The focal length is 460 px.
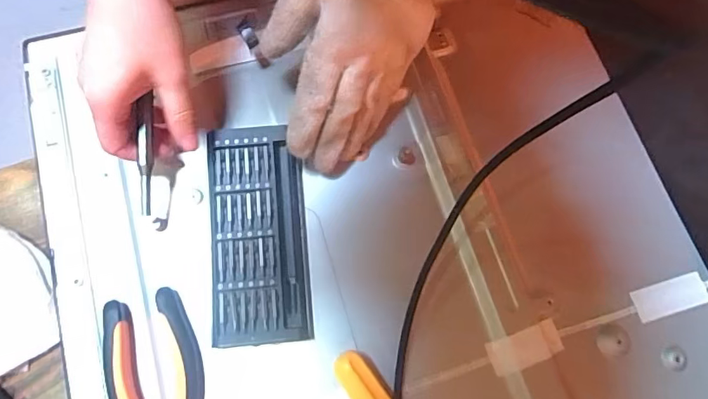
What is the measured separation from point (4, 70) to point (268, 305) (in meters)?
1.60

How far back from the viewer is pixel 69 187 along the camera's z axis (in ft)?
1.10

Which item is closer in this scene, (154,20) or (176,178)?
(154,20)

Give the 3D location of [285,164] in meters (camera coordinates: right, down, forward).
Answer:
(-0.050, -0.026, 0.339)

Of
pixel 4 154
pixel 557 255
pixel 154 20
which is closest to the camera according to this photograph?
pixel 154 20

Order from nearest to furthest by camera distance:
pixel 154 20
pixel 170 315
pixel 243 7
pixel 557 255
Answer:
pixel 154 20, pixel 170 315, pixel 557 255, pixel 243 7

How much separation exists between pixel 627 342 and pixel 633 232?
0.08 m

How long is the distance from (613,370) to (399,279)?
158mm

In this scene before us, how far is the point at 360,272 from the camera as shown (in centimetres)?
33.5

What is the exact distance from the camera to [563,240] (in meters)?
0.34

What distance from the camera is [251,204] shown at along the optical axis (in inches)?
12.96

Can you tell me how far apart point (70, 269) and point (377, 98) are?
0.24 metres

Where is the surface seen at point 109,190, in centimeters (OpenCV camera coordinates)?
(-18.0, -0.6, 33.8)

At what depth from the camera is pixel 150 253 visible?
33.2 centimetres

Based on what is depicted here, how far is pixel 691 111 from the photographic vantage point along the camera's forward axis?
0.38m

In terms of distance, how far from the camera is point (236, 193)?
0.33 metres

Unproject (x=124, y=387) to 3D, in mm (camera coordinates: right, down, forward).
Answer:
(-141, 116, 283)

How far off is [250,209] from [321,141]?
0.230 ft

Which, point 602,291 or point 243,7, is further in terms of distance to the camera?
point 243,7

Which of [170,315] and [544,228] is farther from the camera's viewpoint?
[544,228]

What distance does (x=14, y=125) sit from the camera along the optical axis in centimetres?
135.8

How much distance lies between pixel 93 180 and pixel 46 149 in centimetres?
4.2

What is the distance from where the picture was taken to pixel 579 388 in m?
0.31
